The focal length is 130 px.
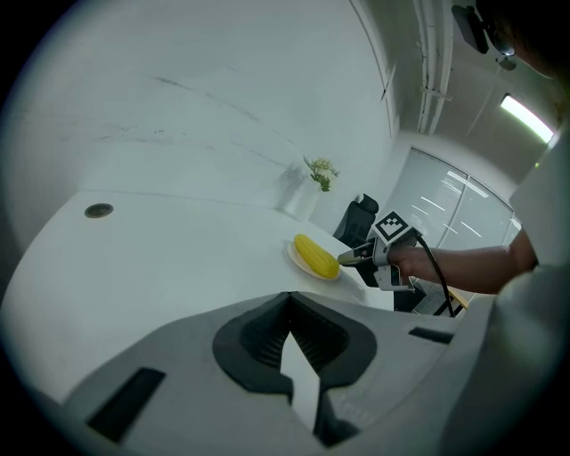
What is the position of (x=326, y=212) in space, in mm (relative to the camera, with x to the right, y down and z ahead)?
(364, -130, 1209)

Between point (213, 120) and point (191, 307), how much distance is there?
49.2 centimetres

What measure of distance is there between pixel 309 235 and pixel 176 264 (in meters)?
0.478

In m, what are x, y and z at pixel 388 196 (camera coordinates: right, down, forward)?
(1.817, -0.539, 2.048)

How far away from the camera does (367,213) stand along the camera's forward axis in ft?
5.481

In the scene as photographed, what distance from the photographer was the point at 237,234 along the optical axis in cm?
33.8

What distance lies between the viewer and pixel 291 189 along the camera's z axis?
2.422 ft

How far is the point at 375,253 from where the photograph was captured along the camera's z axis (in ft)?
0.863

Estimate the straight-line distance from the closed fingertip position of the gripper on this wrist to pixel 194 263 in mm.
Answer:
183

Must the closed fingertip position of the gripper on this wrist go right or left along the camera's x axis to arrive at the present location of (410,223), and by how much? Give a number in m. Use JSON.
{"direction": "right", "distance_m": 0.247}

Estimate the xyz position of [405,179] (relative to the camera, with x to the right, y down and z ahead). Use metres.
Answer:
(2.087, -0.829, 1.849)

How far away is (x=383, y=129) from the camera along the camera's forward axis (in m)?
1.220

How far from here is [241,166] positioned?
19.13 inches

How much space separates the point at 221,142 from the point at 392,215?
0.545m

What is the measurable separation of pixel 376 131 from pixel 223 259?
176.4 centimetres

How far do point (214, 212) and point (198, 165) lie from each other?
172 millimetres

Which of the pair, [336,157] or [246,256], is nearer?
[246,256]

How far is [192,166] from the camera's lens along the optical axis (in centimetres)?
36.8

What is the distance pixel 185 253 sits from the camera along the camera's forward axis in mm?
204

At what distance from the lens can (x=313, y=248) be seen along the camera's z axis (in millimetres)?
344

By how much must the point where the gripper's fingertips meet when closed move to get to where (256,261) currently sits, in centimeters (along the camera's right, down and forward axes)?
(-7.2, 2.0, 16.4)

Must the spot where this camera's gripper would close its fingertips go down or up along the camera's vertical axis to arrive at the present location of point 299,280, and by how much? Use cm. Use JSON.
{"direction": "down", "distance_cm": 6.0}

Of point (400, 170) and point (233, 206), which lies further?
point (400, 170)

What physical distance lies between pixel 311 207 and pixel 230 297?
0.578 metres

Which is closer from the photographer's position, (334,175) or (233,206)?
(233,206)

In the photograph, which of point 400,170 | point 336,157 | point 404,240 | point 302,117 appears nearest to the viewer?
point 404,240

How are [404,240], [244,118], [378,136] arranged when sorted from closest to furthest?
[404,240]
[244,118]
[378,136]
